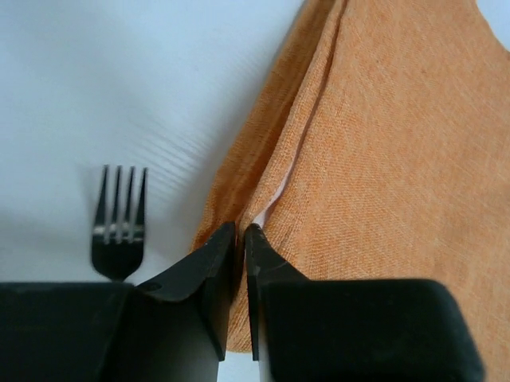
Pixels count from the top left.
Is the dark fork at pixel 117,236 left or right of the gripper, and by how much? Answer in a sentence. To line the gripper up with the dark fork at pixel 117,236, it needs to move 0.067 meters to the left.
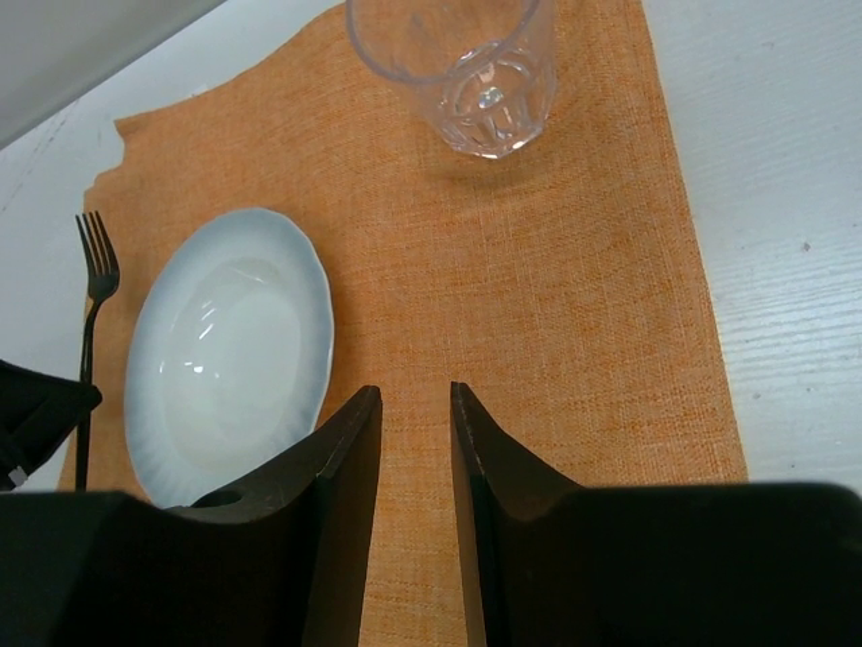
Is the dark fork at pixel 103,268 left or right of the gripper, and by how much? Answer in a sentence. To line the gripper up with the dark fork at pixel 103,268, it needs to move 0.232 meters to the left.
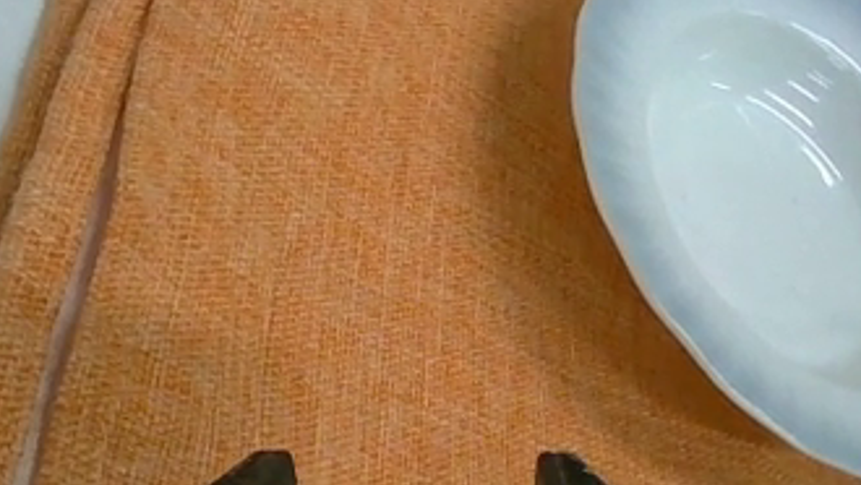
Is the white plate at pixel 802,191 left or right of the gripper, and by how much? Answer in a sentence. To line the gripper up with the white plate at pixel 802,191, it needs to move 0.114 meters to the right.
